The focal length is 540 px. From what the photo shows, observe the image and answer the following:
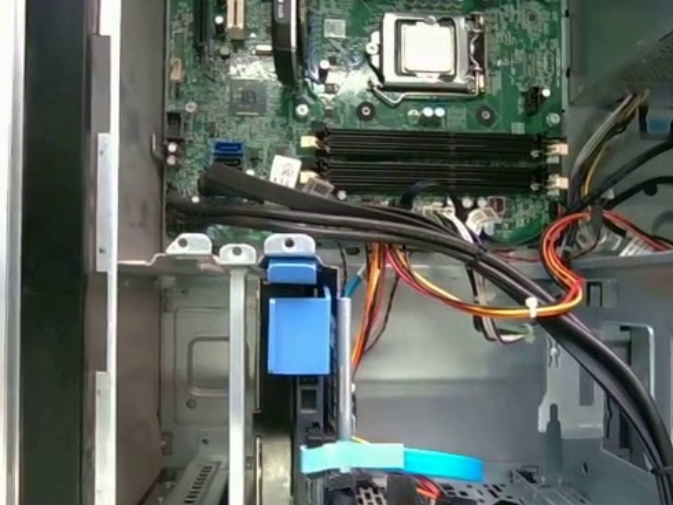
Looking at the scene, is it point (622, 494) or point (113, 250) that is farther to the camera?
point (622, 494)

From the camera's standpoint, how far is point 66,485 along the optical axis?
16.1cm

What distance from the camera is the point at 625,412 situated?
227 millimetres

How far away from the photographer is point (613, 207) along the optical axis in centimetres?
35.2

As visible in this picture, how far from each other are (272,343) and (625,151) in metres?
0.29

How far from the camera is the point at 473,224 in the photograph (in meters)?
0.32

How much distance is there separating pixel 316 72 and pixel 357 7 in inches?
1.95

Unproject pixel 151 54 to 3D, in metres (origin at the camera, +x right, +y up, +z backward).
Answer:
(-0.101, 0.108, -0.303)

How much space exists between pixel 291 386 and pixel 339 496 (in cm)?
4.8

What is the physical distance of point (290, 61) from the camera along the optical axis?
28.2cm

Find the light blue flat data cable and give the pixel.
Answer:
(389, 463)

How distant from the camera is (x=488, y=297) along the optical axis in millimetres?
285

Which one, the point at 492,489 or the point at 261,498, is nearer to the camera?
the point at 261,498

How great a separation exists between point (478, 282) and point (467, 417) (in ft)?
0.36

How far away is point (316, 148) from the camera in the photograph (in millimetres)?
321

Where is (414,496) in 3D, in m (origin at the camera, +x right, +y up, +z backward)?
(0.019, -0.061, -0.132)

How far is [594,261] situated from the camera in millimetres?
296

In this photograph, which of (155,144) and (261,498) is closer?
(261,498)
